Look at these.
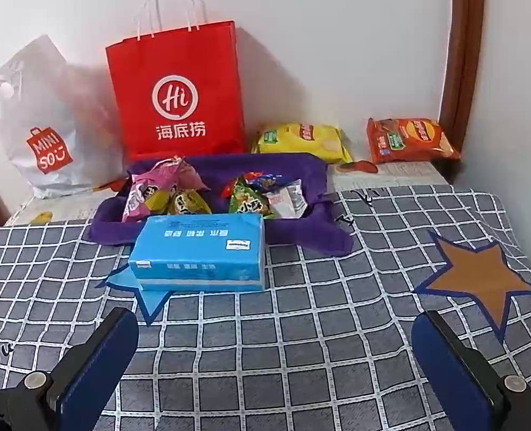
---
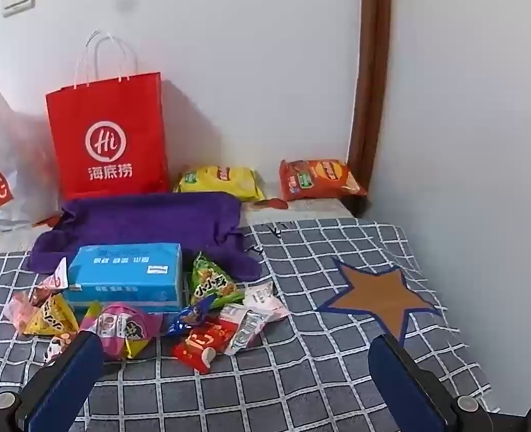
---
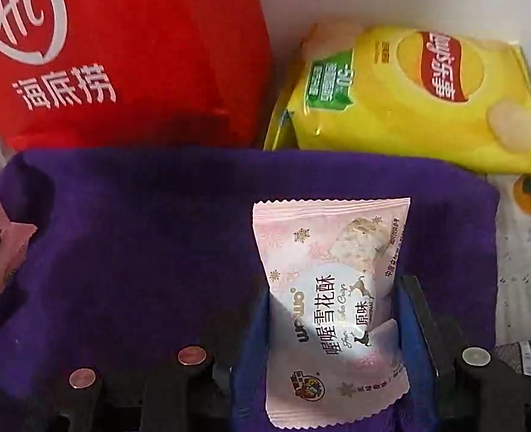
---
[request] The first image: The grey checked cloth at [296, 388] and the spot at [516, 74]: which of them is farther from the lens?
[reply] The spot at [516, 74]
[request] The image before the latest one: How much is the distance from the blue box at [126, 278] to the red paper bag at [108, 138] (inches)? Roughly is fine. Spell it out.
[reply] Thirteen inches
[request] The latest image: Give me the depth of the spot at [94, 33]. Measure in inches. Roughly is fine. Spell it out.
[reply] Six inches
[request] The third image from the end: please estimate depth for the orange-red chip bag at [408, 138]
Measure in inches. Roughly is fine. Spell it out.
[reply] Twenty-four inches
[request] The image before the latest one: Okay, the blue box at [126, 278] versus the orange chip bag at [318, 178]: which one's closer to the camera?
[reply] The blue box
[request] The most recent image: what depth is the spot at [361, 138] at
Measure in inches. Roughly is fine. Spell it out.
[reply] Eight inches
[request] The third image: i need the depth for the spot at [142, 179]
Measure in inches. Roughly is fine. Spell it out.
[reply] Nine inches
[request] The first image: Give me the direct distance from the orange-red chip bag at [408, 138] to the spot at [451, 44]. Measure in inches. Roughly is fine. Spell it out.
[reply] Ten inches
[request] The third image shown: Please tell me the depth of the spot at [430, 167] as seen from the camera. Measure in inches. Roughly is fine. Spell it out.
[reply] Seven inches
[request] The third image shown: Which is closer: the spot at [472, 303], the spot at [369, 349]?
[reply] The spot at [369, 349]
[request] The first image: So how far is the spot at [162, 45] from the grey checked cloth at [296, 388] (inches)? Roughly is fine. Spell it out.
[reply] Twenty-one inches
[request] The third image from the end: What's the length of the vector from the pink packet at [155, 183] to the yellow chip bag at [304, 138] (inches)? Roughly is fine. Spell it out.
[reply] Twelve inches
